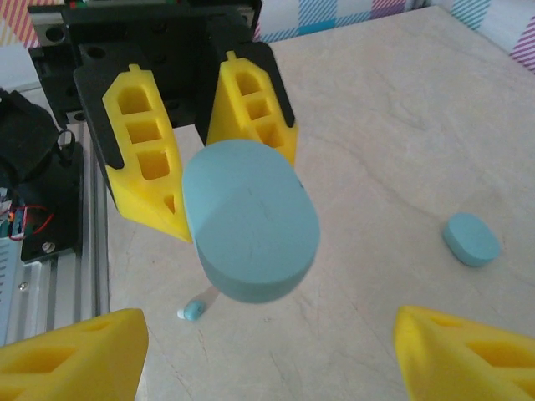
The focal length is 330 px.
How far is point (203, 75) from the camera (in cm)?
15.3
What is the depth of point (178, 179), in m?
0.12
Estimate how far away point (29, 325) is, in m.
0.35
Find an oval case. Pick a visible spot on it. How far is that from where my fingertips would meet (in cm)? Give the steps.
Where the fingertips would meet: pixel (268, 325), depth ~ 9.3 cm
Oval case: pixel (470, 239), depth ~ 35.1 cm
Ahead = object depth - fingertip depth = 35.1 - 9.3 = 25.8 cm
Right of the fingertips ~ 22.1 cm
Down from the fingertips ~ 0.6 cm
Total distance = sqrt(ahead**2 + right**2 + down**2) = sqrt(25.8**2 + 22.1**2 + 0.6**2) = 34.0 cm
